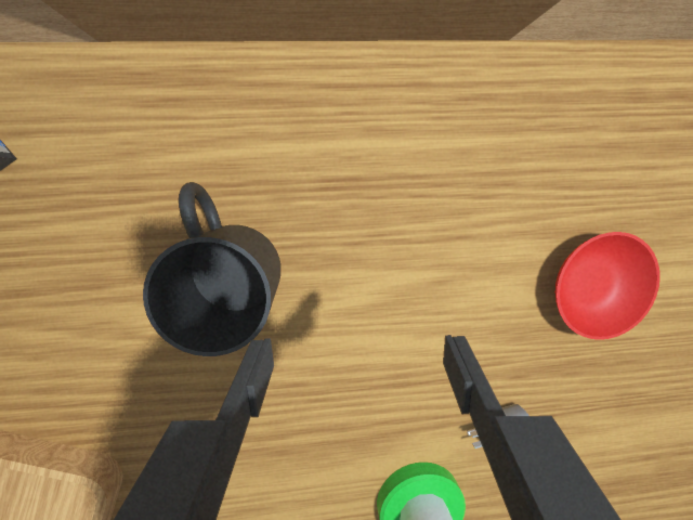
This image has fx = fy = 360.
Relative to the camera, the mug at x=211, y=283 sits at a depth of 31.6 centimeters.
The estimated depth of pixel x=324, y=481 from the camera is 36.9 centimeters.
The camera sees pixel x=31, y=290 at a depth of 30.6 centimeters.
From the viewpoint of this photo, pixel x=667, y=77 is 33.0 centimeters away.
Measured from the camera, pixel x=8, y=10 is 105.8 centimeters away.
The camera sees pixel x=473, y=132 at a depth of 32.0 centimeters.
